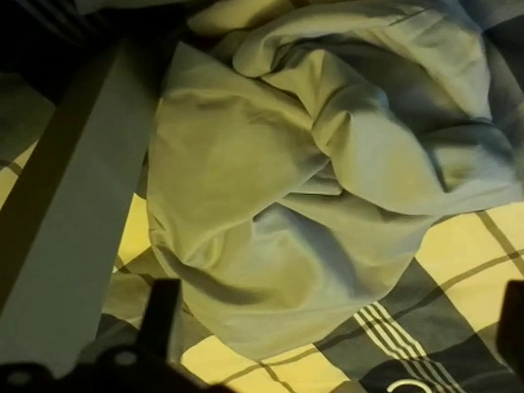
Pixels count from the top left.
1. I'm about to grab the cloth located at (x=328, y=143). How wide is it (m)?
About 0.275 m.
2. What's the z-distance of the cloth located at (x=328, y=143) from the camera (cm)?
Estimated at 39.3 cm.
